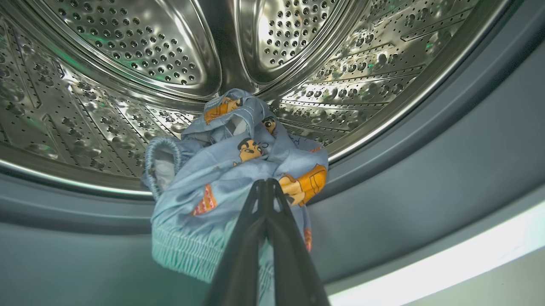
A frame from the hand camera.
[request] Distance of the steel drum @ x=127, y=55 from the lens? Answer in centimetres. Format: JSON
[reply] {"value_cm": 35.9}
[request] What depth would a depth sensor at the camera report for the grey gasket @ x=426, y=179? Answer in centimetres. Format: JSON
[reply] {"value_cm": 12.4}
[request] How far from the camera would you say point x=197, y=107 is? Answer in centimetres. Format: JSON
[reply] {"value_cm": 42.3}
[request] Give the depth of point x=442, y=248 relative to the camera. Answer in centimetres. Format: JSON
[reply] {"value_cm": 10.0}
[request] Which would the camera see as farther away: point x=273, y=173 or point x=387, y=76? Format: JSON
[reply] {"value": "point x=387, y=76"}
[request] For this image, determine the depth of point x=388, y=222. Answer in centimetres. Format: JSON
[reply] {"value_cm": 12.2}
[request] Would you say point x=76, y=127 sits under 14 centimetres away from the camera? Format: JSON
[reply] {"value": false}
